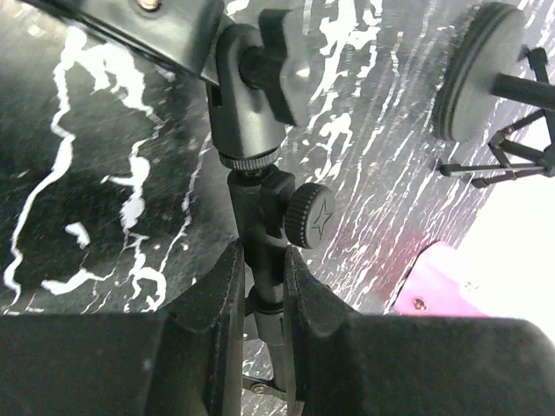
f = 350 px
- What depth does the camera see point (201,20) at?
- 8.2 cm
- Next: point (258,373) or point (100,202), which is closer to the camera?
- point (100,202)
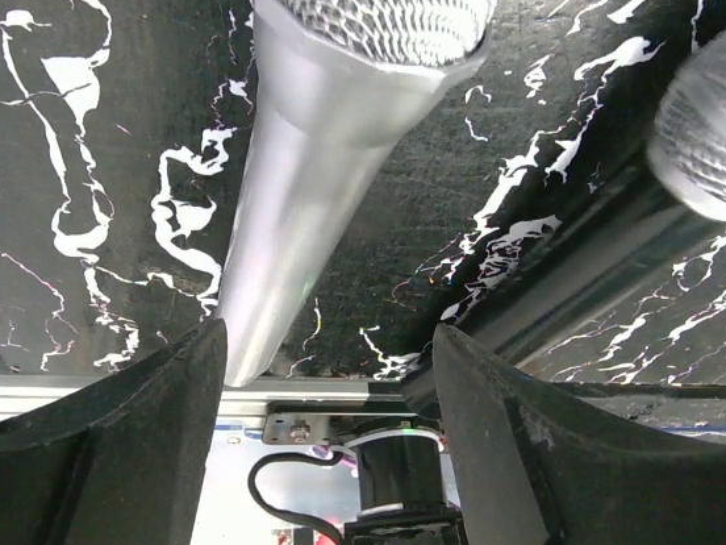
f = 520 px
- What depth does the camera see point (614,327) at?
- 29.7 cm
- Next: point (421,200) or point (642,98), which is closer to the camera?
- point (642,98)
